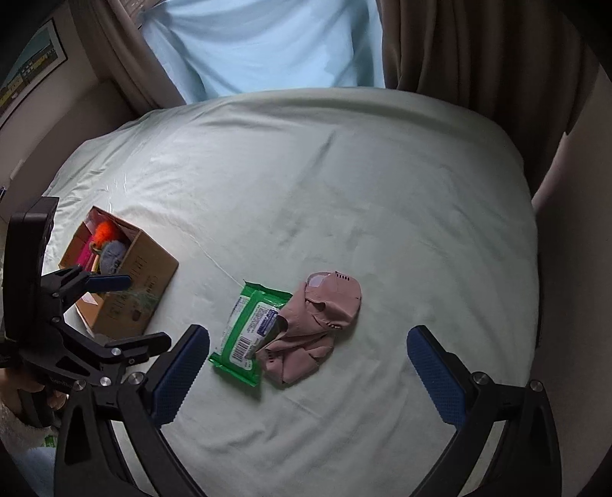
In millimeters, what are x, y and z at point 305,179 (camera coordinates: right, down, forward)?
(-2, -129, 360)

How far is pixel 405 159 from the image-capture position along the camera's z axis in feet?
1.119

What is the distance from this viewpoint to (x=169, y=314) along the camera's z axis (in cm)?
29.5

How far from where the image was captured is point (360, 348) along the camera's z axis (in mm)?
226

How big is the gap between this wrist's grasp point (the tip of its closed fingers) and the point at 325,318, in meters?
0.102

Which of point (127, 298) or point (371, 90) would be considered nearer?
point (127, 298)

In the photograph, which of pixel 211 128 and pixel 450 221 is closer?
pixel 450 221

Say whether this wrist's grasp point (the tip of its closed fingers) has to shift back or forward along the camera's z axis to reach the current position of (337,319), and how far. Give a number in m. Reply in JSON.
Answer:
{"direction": "forward", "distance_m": 0.099}

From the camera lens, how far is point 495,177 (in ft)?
0.941

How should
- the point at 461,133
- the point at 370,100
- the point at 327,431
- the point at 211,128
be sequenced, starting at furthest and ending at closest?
the point at 211,128 > the point at 370,100 > the point at 461,133 > the point at 327,431

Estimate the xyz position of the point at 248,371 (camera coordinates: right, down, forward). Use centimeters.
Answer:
(-5.9, 11.1, 21.3)

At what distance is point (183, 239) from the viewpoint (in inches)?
14.13

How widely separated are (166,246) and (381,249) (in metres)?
0.347

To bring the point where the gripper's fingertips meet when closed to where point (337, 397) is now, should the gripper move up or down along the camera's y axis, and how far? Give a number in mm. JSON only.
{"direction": "down", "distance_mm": 100}

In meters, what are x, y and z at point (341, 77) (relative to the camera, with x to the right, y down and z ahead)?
(0.126, -0.658, 0.649)

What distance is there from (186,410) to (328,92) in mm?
645

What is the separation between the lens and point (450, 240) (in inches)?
10.20

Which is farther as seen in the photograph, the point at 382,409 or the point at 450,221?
the point at 450,221

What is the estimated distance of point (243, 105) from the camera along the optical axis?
528 millimetres

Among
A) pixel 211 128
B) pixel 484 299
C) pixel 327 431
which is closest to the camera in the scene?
pixel 327 431

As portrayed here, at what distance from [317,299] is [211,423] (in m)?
0.195

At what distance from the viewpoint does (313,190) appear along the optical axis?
0.345 meters

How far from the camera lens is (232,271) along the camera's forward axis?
305 mm

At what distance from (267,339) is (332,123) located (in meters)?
0.427

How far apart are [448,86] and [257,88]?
0.764 m

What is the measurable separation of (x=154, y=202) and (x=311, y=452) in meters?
0.536

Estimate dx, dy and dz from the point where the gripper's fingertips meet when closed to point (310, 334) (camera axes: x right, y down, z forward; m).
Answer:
(0.003, 0.037, 0.098)
